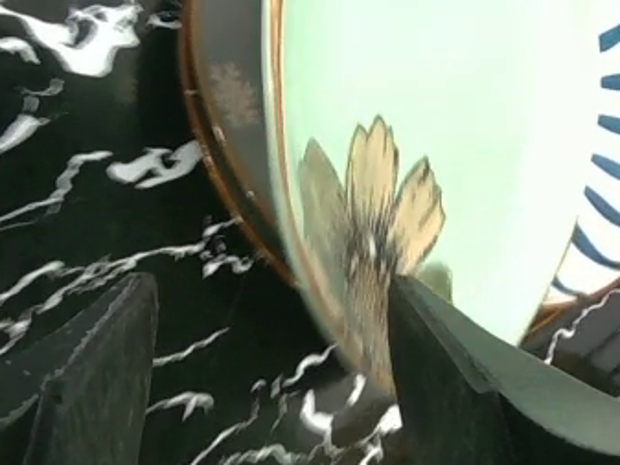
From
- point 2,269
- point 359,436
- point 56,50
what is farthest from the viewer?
point 359,436

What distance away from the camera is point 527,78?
250mm

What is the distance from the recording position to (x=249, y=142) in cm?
24.6

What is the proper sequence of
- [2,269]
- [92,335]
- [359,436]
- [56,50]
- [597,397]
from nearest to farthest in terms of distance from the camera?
[597,397]
[92,335]
[2,269]
[56,50]
[359,436]

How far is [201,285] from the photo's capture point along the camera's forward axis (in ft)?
0.845

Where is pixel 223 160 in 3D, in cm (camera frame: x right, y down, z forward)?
(-2.9, -2.4, 23.8)

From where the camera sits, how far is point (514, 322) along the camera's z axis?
0.797 feet

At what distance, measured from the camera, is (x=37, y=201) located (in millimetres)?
236

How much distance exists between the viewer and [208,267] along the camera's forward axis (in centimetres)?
26.1

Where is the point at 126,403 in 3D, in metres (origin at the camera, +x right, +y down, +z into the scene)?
(-0.032, 0.029, 0.123)

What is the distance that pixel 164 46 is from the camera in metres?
0.272

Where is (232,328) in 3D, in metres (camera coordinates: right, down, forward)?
(-0.028, 0.034, 0.260)

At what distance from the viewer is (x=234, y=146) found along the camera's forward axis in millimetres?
239

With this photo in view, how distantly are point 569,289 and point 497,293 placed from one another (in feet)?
0.216

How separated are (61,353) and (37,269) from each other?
0.468 feet

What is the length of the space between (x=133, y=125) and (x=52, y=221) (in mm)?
47

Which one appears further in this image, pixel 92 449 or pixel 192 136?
pixel 192 136

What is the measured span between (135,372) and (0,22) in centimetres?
16.7

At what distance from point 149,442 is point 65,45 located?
0.465ft

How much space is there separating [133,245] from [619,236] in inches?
7.98

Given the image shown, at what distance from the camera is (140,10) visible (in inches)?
10.65

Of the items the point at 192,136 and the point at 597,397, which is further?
the point at 192,136
